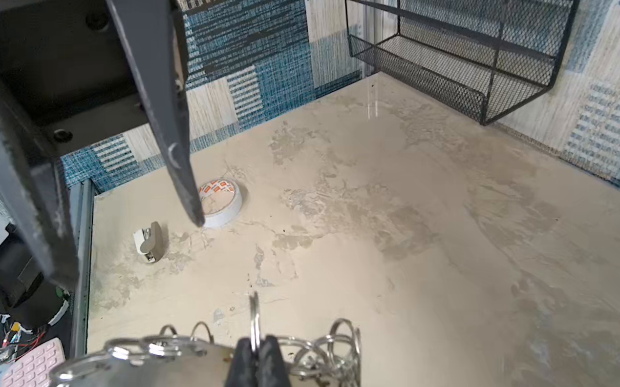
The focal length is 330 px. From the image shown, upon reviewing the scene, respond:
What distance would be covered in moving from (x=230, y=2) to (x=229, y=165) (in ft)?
1.003

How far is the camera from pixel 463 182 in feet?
1.753

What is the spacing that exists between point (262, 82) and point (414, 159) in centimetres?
37.9

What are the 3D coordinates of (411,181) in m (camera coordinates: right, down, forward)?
(0.153, -0.019, 0.549)

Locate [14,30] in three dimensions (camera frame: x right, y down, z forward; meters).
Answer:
(-0.099, -0.052, 0.094)

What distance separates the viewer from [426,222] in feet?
1.612

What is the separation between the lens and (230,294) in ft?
1.445

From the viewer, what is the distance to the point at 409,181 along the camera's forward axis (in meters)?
0.549

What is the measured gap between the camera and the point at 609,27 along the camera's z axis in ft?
1.512

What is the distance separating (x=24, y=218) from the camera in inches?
3.25

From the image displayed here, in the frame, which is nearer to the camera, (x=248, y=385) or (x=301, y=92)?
(x=248, y=385)

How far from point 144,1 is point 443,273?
422 millimetres

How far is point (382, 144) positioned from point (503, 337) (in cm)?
33.5

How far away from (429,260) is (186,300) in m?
0.321

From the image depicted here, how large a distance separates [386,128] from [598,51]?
0.942 ft

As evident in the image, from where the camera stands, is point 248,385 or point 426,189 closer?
point 248,385

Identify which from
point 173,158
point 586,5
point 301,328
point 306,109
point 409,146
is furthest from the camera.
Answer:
point 306,109

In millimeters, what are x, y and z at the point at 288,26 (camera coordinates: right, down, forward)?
(-50, -346, 712)

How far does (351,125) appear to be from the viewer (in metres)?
0.675

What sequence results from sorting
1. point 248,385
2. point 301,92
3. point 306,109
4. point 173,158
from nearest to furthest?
point 248,385
point 173,158
point 306,109
point 301,92

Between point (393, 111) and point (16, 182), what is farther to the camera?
point (393, 111)

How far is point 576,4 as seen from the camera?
0.446 metres

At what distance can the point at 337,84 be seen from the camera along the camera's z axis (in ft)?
2.825
